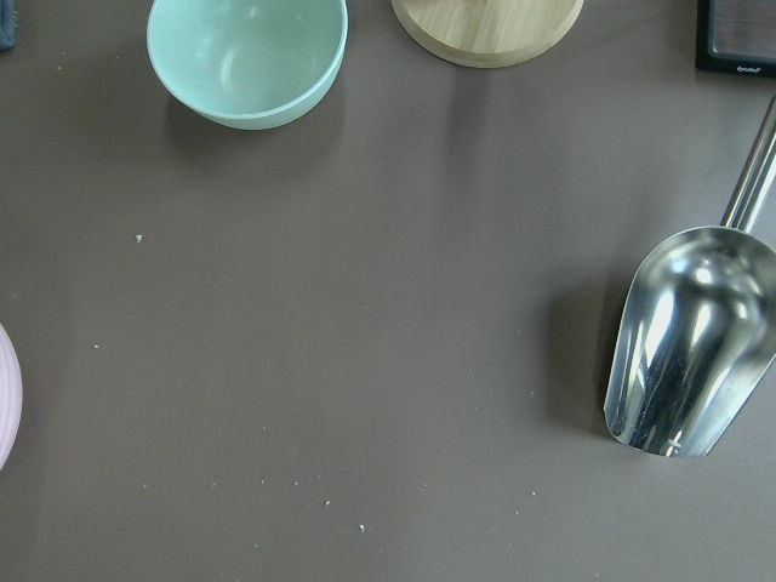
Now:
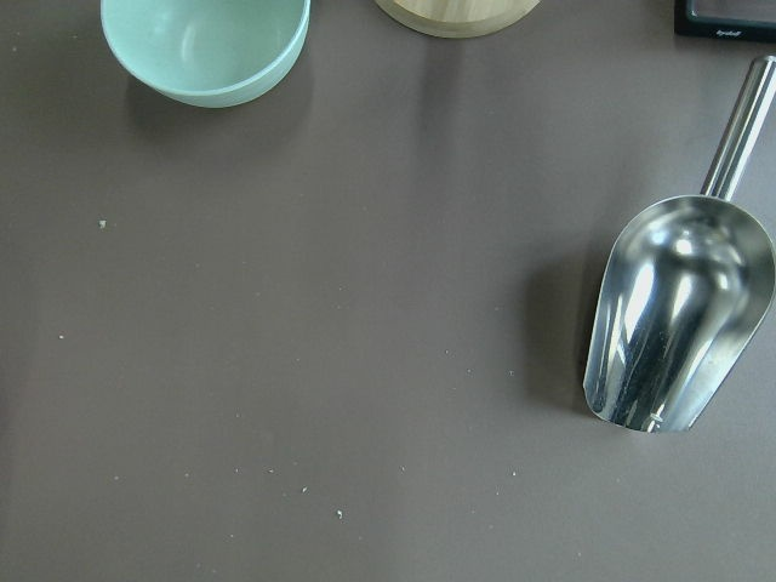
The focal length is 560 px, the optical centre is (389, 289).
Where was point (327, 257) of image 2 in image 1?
[355, 276]
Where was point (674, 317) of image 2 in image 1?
[693, 344]
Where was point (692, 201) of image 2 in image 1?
[713, 232]
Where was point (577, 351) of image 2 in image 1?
[597, 374]
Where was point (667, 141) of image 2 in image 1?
[687, 172]
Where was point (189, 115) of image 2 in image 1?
[225, 136]
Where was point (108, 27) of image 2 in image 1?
[152, 49]
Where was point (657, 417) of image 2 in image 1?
[675, 443]
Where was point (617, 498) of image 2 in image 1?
[634, 521]
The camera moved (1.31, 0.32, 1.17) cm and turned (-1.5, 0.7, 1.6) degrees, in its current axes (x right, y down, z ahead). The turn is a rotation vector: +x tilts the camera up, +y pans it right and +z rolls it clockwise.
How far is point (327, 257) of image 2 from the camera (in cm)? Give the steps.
Same point in image 1: (355, 276)
Lens distortion: small
With the camera's turn undone = (355, 276) rotated by (1.5, -0.7, -1.6) degrees = (348, 262)
Shift in x = 348 − 327 = 21 px
Pixels from centre = 348 − 389 = -41 px
Depth = (focal length × move right − pixels from centre × move ahead) ÷ shift = (560 × 1.31 − (-41) × 1.17) ÷ 21 = (733.6 − (-47.97)) ÷ 21 = 781.57 ÷ 21 = 37.2 cm
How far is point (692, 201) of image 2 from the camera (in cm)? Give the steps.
Same point in image 1: (713, 232)
Lens distortion: small
With the camera's turn undone = (713, 232) rotated by (1.5, -0.7, -1.6) degrees = (703, 209)
Shift in x = 703 − 692 = 11 px
Pixels from centre = 703 − 389 = 314 px
Depth = (focal length × move right − pixels from centre × move ahead) ÷ shift = (560 × 1.31 − 314 × 1.17) ÷ 11 = (733.6 − 367.38) ÷ 11 = 366.22 ÷ 11 = 33.3 cm
